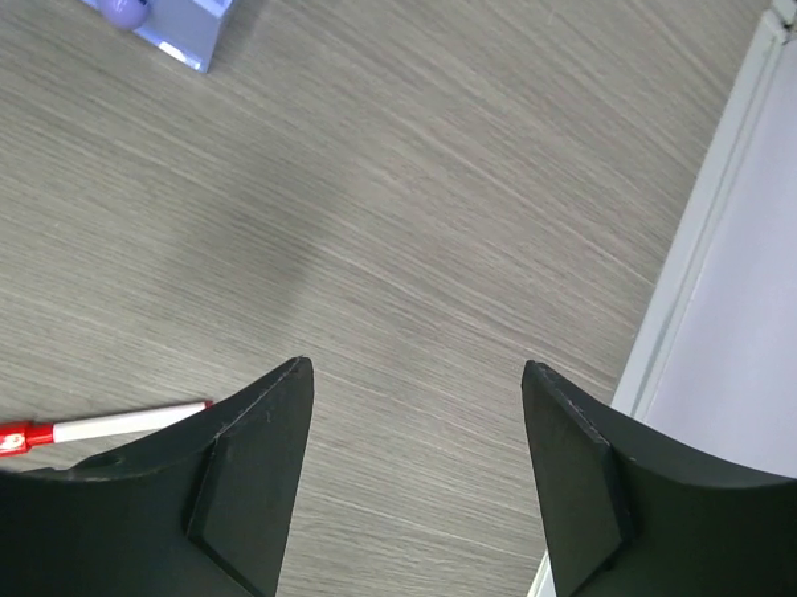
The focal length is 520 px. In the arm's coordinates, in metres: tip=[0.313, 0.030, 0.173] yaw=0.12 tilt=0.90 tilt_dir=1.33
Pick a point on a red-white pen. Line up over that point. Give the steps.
Red-white pen: pixel (19, 437)
Spot straight below the gripper: (304, 322)
Offset right in the image ≈ -0.132 m
Offset up in the image ≈ -0.048 m
Image right, in the arm's axes = (cos(yaw), sin(yaw)) = (cos(0.12), sin(0.12)) = (0.993, 0.120)
Image up, in the arm's axes = (-sin(yaw), cos(yaw)) = (-0.120, 0.993)
Move = offset right * image right + offset up * image up = -0.132 * (0.993, 0.120) + (-0.048) * (-0.120, 0.993) = (-0.125, -0.064) m
Target = tip + move = (0.313, 0.030) + (-0.125, -0.064) = (0.188, -0.034) m
Distance to move = sqrt((-0.125)^2 + (-0.064)^2) = 0.140 m
Lined up already (within 0.02 m)? 0.140 >= 0.02, so no
